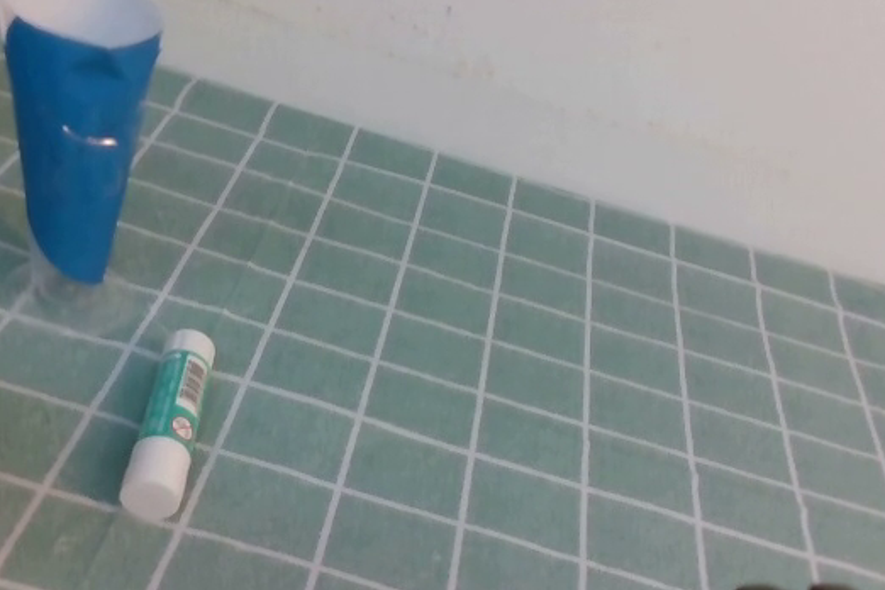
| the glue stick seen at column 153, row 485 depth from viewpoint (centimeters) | 34.8 |
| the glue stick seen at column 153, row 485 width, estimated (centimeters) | 1.9 |
